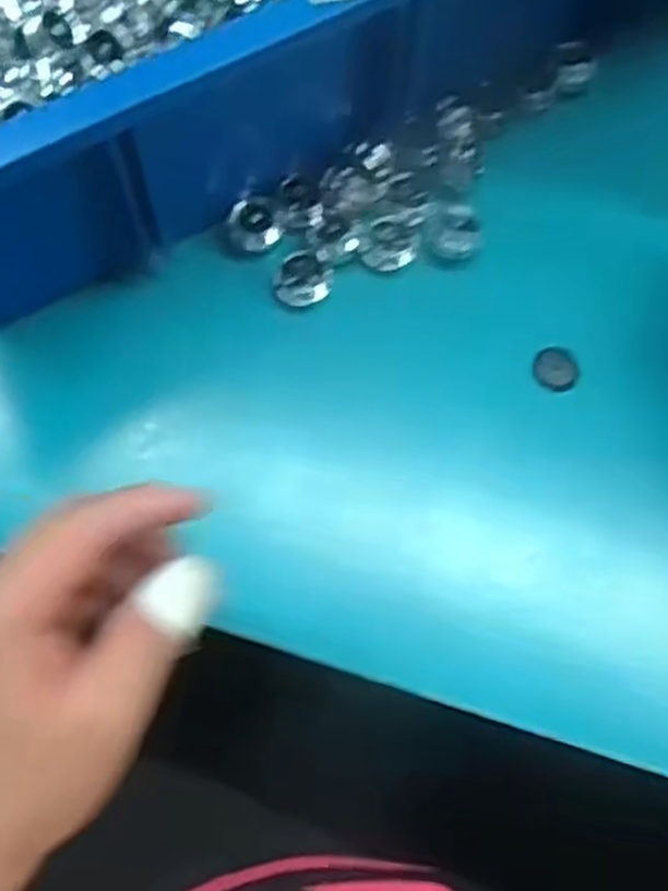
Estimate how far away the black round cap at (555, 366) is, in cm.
37.9
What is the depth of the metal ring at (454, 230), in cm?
38.9
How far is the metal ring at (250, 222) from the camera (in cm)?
38.7
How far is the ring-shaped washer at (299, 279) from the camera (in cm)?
38.8
